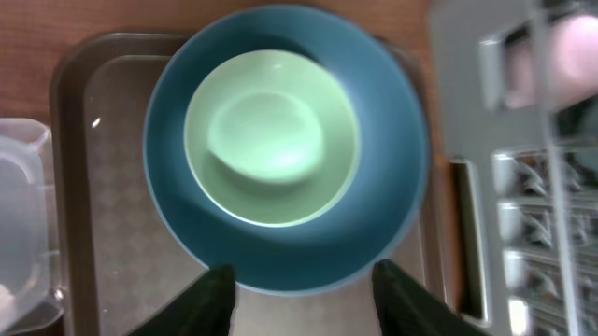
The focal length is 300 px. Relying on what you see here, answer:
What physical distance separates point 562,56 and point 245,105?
23.7 centimetres

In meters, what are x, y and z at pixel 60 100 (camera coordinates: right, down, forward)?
(-0.167, -0.047, 0.208)

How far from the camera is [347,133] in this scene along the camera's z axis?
0.224 m

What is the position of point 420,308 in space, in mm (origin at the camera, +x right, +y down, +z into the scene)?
(25, 29, 63)

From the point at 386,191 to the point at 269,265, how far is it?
4.39 inches

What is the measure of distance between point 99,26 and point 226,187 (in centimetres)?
15.5

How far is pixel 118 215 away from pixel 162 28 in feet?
0.486

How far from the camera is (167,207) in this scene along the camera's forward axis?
7.51 inches

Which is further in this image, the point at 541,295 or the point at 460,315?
the point at 460,315

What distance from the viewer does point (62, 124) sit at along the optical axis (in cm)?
20.8

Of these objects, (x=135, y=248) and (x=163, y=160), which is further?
(x=135, y=248)

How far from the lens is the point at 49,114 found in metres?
0.204

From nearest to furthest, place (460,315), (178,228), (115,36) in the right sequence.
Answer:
(178,228), (115,36), (460,315)

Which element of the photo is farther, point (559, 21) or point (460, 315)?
point (460, 315)

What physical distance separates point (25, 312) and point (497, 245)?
13.71 inches

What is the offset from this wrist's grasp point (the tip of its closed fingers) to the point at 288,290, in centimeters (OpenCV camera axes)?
(-0.8, 4.8, 10.8)

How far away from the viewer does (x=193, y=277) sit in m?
0.233

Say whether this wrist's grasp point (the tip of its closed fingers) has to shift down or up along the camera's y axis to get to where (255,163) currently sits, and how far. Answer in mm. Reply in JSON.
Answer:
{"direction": "up", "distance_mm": 37}

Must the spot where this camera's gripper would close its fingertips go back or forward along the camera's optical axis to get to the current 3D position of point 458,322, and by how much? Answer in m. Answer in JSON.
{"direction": "back", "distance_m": 0.037}

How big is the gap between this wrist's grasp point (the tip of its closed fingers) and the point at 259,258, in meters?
0.138

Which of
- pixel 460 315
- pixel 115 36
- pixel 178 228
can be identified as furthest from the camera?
pixel 460 315

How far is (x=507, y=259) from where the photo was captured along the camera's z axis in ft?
0.803

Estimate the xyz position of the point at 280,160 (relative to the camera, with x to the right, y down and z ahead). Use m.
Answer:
(-0.017, -0.007, 0.252)

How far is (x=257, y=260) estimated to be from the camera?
222 millimetres

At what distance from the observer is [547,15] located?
215 millimetres

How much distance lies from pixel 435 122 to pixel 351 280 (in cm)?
18.1

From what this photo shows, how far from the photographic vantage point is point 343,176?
218 mm
